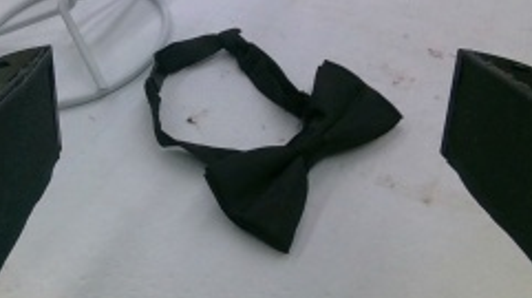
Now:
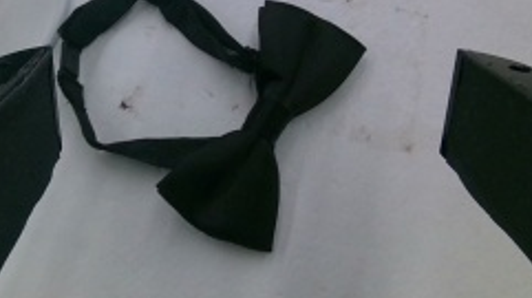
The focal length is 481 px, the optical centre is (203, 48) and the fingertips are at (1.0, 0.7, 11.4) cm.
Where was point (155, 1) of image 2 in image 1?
[235, 52]
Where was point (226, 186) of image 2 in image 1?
[260, 187]
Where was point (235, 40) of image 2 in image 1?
[293, 85]
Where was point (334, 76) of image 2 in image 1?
[371, 129]
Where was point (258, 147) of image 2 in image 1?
[295, 162]
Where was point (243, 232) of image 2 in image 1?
[268, 230]
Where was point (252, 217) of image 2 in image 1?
[278, 219]
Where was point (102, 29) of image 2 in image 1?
[187, 63]
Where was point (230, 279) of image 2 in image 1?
[246, 267]
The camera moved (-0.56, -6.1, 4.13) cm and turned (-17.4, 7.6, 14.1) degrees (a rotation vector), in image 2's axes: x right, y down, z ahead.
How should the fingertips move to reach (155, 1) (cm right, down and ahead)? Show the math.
Same point in image 1: (235, 52)
Lens distortion: small
Without the rotation = (235, 52) rotated by (17.4, -7.6, -14.1) degrees = (153, -97)
Parallax in y = -97 - 1 = -98 px
Pixels from centre = -97 - 48 = -145 px
Depth = (focal length · move down - pixels from centre · move ahead) / parallax = (481 · (-6.1) - (-145) · 4.13) / (-98) = (-2934.1 - (-598.85)) / (-98) = -2335.25 / (-98) = 23.8 cm
Right of the camera = (x - centre x) · depth / focal length = (155 - 203) · 23.8 / 481 = -2.4 cm
Down from the camera = (y - centre y) · depth / focal length = (1 - 48) · 23.8 / 481 = -2.3 cm
From the fingertips = (right, down, depth) - fingertips = (-2.4, -2.3, 23.8) - (1.0, 0.7, 11.4) = (-3.4, -3.0, 12.4) cm
If I closed now, would that point be between the fingertips? no
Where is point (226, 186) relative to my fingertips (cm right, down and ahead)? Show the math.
Same point in image 1: (260, 187)
Lens distortion: small
Without the rotation = (260, 187) rotated by (17.4, -7.6, -14.1) degrees = (208, 28)
Parallax in y = 28 - 186 = -158 px
Pixels from centre = 28 - 48 = -20 px
Depth = (focal length · move down - pixels from centre · move ahead) / parallax = (481 · (-6.1) - (-20) · 4.13) / (-158) = (-2934.1 - (-82.6)) / (-158) = -2851.5 / (-158) = 18.0 cm
Right of the camera = (x - centre x) · depth / focal length = (226 - 203) · 18.0 / 481 = 0.9 cm
Down from the camera = (y - centre y) · depth / focal length = (186 - 48) · 18.0 / 481 = 5.2 cm
From the fingertips = (right, down, depth) - fingertips = (0.9, 5.2, 18.0) - (1.0, 0.7, 11.4) = (-0.1, 4.5, 6.6) cm
If I closed now, would that point be between the fingertips? no
